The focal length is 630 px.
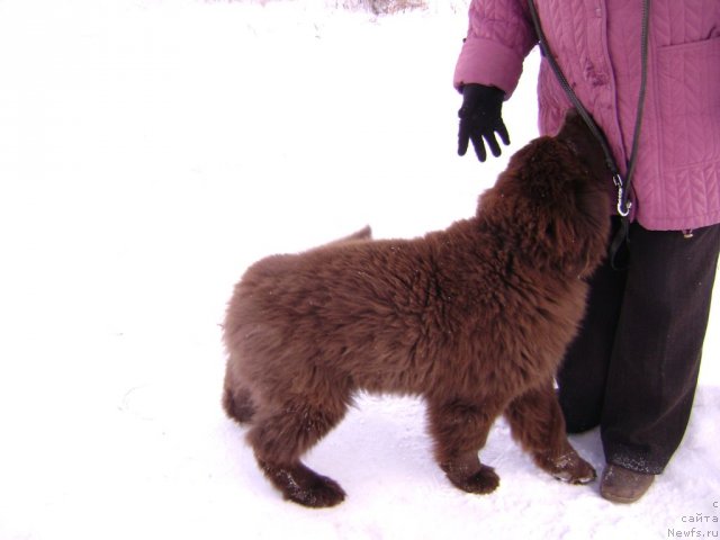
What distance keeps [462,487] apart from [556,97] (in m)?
1.68

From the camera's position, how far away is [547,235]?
2.33 metres

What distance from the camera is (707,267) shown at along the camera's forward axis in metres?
2.41

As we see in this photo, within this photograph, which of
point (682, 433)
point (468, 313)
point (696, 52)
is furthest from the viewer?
point (682, 433)

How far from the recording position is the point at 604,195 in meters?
2.33

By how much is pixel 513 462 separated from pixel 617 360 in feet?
2.15

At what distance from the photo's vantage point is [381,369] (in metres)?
2.38

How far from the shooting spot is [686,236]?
228 cm

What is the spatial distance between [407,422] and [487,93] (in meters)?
1.61

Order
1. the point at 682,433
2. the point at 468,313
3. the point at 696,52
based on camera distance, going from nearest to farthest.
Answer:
the point at 696,52, the point at 468,313, the point at 682,433

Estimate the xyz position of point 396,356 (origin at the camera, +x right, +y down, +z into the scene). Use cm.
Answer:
(14, 32, 235)

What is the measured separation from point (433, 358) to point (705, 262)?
3.61 ft

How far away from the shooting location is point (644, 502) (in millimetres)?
2639

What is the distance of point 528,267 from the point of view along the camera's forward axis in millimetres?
2379

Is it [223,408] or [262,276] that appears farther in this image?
[223,408]

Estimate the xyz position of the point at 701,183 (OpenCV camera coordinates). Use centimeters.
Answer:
(117, -30, 215)

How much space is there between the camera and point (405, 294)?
7.66 ft

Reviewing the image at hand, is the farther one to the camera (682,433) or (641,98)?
(682,433)

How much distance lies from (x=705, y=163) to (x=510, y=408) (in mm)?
1239

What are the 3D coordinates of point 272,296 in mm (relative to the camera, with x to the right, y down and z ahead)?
(-332, 101, 2387)

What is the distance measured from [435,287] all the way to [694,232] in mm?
958

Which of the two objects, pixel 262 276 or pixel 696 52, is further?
pixel 262 276

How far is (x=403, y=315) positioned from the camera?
233 cm
